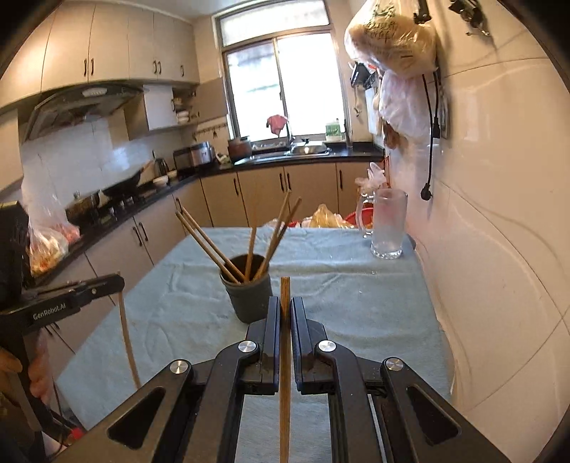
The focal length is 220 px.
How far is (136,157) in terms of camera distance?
1.492m

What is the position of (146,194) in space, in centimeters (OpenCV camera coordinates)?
(-96.4, -36.7, 132.3)

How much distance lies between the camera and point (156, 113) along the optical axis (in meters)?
1.314

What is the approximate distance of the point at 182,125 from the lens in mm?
1727

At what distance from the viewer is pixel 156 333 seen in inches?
13.87

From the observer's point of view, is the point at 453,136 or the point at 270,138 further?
the point at 270,138

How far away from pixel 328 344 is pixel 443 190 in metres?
0.604

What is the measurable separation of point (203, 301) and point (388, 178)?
119.9 cm

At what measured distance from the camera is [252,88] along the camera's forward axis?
173.8 centimetres

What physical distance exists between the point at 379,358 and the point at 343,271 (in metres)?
0.214

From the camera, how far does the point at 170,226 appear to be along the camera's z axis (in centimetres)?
136.6

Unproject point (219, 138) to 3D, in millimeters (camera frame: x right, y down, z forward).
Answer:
(-612, -1070, 1940)

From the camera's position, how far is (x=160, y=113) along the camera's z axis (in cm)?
135.8

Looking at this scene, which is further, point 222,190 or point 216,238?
point 222,190

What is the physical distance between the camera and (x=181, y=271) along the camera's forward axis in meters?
0.531

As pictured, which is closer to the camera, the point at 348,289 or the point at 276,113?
the point at 348,289

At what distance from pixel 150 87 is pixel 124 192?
0.905 meters
